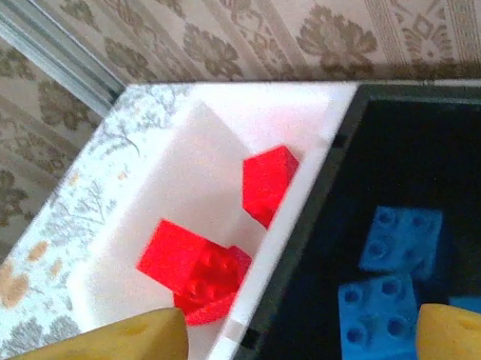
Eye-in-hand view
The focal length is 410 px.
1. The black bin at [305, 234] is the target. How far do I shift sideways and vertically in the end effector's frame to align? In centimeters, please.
You'd move 0.3 cm to the right and 2.1 cm down.
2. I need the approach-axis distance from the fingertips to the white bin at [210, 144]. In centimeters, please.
It's 18.0 cm.
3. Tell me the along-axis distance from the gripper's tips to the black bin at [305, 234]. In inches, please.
About 2.7 in, forward only.
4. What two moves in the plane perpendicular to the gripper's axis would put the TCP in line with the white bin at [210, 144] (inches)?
The in-plane displacement from the gripper axis to the white bin at [210, 144] amounts to 2.2 in to the left and 1.0 in down.
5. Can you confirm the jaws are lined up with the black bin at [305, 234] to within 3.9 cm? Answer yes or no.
Yes
